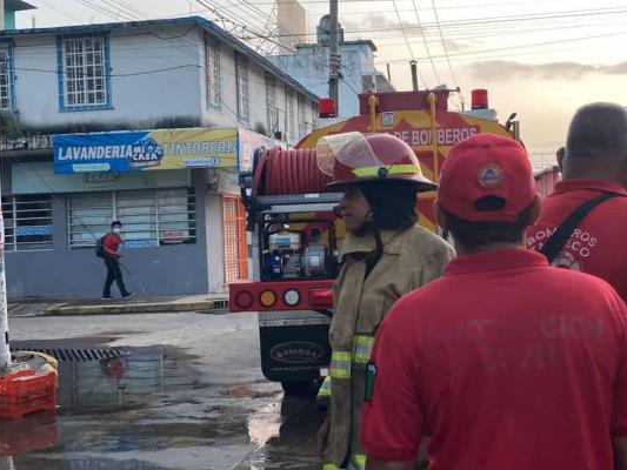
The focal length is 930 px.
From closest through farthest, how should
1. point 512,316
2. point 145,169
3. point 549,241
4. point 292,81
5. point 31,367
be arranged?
point 512,316, point 549,241, point 31,367, point 145,169, point 292,81

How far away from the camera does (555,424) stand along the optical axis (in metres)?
1.93

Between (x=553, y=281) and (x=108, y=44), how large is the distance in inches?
835

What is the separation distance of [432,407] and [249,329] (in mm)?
13345

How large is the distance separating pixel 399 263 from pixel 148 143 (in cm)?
1826

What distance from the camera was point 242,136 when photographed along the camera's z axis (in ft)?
69.7

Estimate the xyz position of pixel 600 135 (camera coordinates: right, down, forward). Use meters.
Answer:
(0.89, -0.31, 2.85)

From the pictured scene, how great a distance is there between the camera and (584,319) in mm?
1946

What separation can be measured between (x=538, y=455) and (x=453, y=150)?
29.0 inches

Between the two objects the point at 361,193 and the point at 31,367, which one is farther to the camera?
the point at 31,367

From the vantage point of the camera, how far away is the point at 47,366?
8975 mm

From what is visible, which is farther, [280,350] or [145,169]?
[145,169]

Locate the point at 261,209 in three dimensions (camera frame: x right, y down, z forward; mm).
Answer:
(-428, -210, 7676)

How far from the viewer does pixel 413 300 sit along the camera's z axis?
201 cm

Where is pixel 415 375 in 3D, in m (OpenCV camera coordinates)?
(0.22, 0.30, 1.94)

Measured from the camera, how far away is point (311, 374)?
776cm

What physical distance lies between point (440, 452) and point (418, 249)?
56.1 inches

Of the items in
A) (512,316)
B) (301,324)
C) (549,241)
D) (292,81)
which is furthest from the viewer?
(292,81)

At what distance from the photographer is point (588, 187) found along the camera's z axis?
2.80m

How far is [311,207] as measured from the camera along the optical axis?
7.54 meters

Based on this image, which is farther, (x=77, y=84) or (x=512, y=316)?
(x=77, y=84)

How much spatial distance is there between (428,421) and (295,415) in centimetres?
627

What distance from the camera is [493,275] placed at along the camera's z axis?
2025 mm
